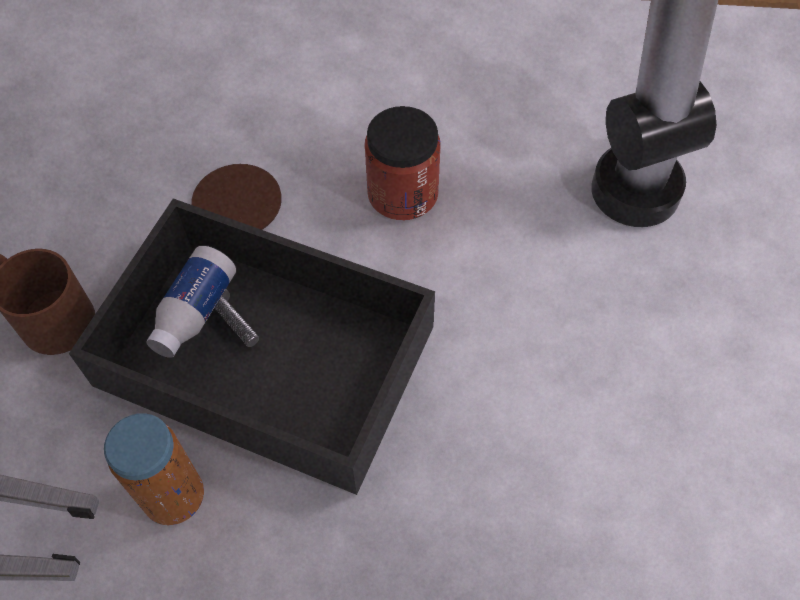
1. From the camera, how far is the mug near [38, 290]?
A: 0.98m B: 2.09m C: 0.46m
A: 0.98m
2. From the camera, how far is the bolt near [235, 320]?
A: 0.95m B: 0.56m
A: 0.95m
3. From the camera, how far is the coaster near [240, 194]?
A: 0.75m B: 1.06m
B: 1.06m
